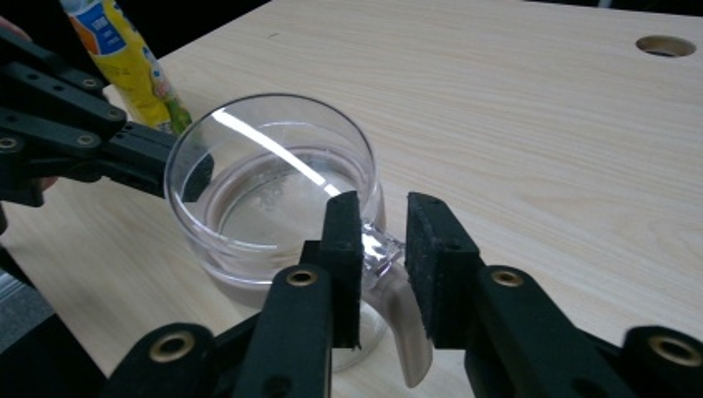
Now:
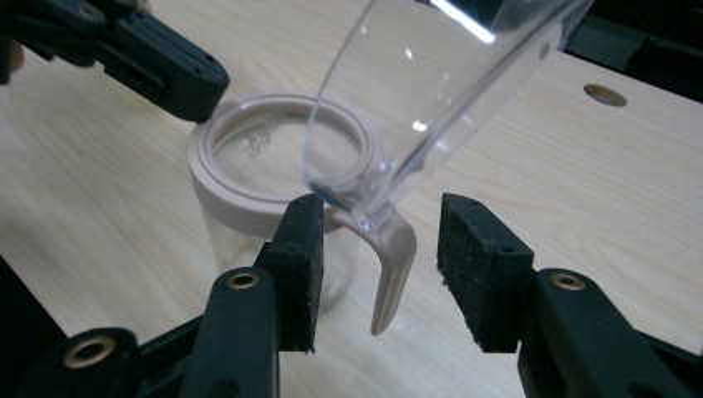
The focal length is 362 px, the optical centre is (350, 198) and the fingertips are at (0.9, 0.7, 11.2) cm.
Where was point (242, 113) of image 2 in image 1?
[240, 179]
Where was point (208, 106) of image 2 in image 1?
[197, 189]
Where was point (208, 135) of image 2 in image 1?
[208, 208]
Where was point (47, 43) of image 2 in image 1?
[61, 173]
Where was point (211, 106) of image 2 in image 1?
[201, 187]
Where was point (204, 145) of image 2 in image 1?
[205, 218]
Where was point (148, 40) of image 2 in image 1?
[137, 148]
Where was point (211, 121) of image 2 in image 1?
[210, 195]
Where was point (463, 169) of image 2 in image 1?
[501, 171]
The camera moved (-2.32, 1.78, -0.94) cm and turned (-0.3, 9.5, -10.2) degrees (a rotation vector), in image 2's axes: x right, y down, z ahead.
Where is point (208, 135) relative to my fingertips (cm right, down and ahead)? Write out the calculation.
Same point in image 1: (208, 208)
Lens distortion: small
Corrected for the turn = (208, 208) rotated by (0.3, -9.5, 10.2) degrees = (134, 174)
Disparity in x = 134 - 208 = -74 px
Pixels from centre = 134 - 350 = -216 px
Depth = (focal length * move right - pixels from centre * move ahead) / disparity = (362 * (-2.32) - (-216) * (-0.94)) / (-74) = (-839.84 - 203.04) / (-74) = -1042.88 / (-74) = 14.1 cm
Right of the camera = (x - centre x) * depth / focal length = (208 - 350) * 14.1 / 362 = -5.5 cm
Down from the camera = (y - centre y) * depth / focal length = (135 - 198) * 14.1 / 362 = -2.5 cm
From the fingertips = (right, down, depth) - fingertips = (-5.5, -2.5, 14.1) - (0.9, 0.7, 11.2) = (-6.4, -3.2, 2.9) cm
Would the fingertips close on that exact spot? no
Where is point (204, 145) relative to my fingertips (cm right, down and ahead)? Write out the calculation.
Same point in image 1: (205, 218)
Lens distortion: small
Corrected for the turn = (205, 218) rotated by (0.3, -9.5, 10.2) degrees = (129, 184)
Disparity in x = 129 - 204 = -75 px
Pixels from centre = 129 - 350 = -221 px
Depth = (focal length * move right - pixels from centre * move ahead) / disparity = (362 * (-2.32) - (-221) * (-0.94)) / (-75) = (-839.84 - 207.74) / (-75) = -1047.58 / (-75) = 14.0 cm
Right of the camera = (x - centre x) * depth / focal length = (204 - 350) * 14.0 / 362 = -5.6 cm
Down from the camera = (y - centre y) * depth / focal length = (145 - 198) * 14.0 / 362 = -2.0 cm
From the fingertips = (right, down, depth) - fingertips = (-5.6, -2.0, 14.0) - (0.9, 0.7, 11.2) = (-6.5, -2.7, 2.8) cm
Would the fingertips close on that exact spot? no
